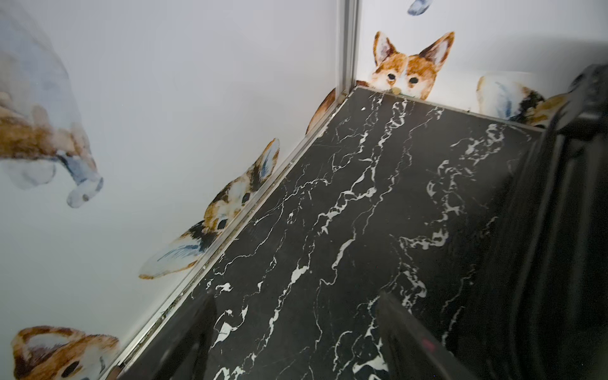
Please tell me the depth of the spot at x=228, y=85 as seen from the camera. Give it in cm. It's about 28.0 cm away.
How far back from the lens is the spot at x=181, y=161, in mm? Around 263 mm.
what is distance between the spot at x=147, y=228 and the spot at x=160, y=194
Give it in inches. Roughly 1.6 in.
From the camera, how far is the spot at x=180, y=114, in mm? Looks like 241 mm.
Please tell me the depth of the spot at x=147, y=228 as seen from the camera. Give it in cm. Estimated at 25.6 cm.
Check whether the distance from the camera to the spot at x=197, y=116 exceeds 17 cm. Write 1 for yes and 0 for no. 1
